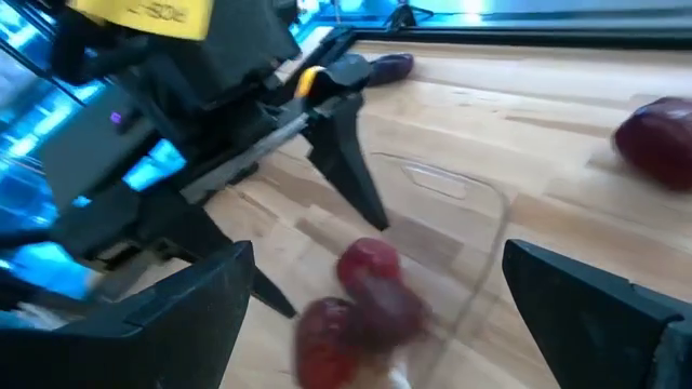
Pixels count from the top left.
* **vertical aim offset for the yellow label near x=162, y=16, gripper frame:** up by 3 in
* **required lateral move for the yellow label near x=162, y=16:** left
* **jaw tips to the yellow label near x=162, y=16 forward along the approach axis:** 2 in
